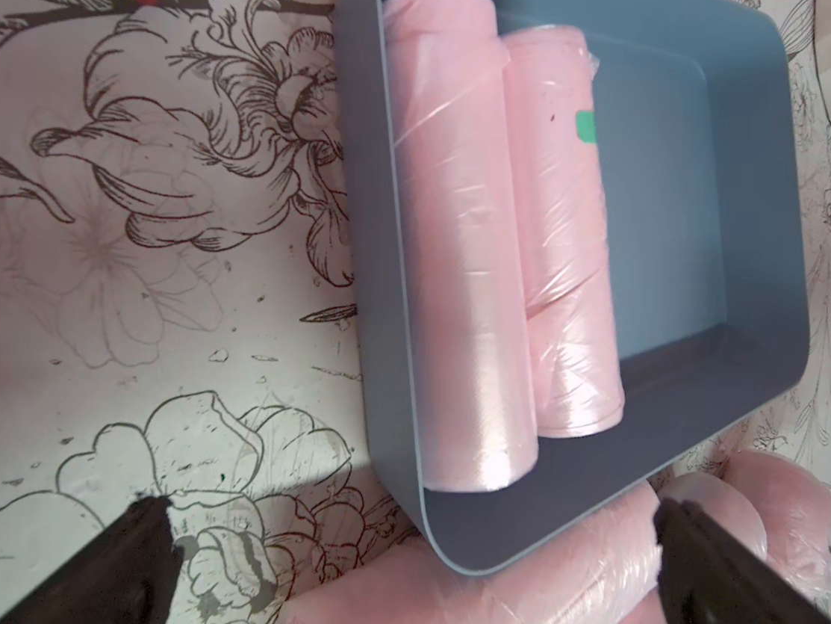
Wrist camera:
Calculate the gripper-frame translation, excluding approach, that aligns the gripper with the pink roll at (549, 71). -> right: 4.1 centimetres, up: 6.2 centimetres
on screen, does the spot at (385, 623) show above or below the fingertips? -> below
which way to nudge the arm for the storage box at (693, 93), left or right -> right
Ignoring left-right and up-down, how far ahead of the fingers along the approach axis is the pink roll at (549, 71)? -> 10.3 centimetres
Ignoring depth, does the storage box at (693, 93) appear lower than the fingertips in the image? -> no
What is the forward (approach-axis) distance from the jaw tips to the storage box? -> 24.0 centimetres
